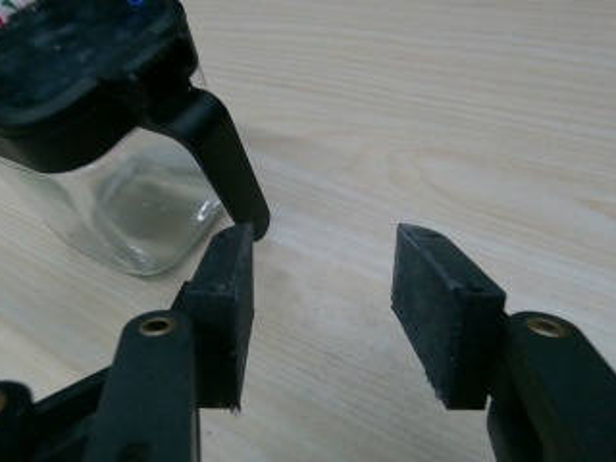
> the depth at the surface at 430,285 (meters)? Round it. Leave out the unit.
0.08
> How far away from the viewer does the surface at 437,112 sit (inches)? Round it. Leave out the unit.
9
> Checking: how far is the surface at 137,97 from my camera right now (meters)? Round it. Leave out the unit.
0.12
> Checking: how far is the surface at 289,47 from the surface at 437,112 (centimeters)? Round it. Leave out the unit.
12
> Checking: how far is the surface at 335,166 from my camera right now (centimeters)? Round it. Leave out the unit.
21
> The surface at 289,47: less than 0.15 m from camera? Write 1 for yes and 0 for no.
0
